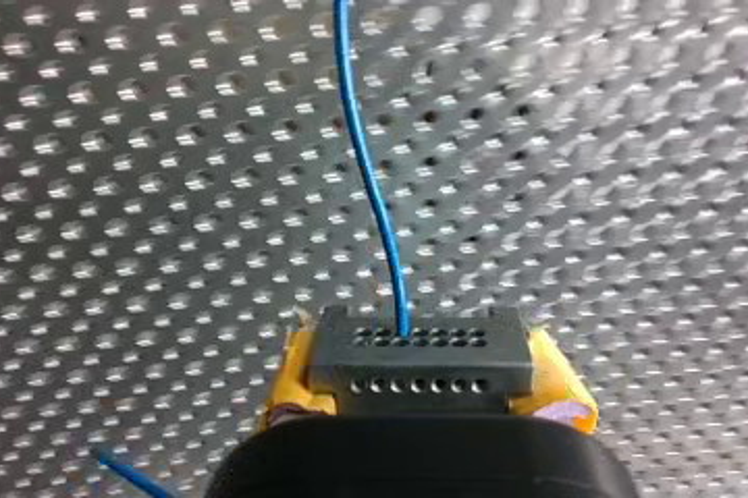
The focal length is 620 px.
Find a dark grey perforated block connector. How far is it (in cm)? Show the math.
Location: (451, 368)
Opposite edges: (312, 361), (530, 361)
Span in the image = 530 − 312 = 218 px
Real span ≈ 4.0 cm
Distance = focal length × real span / span in the image = 620 × 4.0 / 218 = 11.4 cm
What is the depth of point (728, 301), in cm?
31.7
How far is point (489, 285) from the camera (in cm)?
30.6
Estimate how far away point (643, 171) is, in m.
0.28
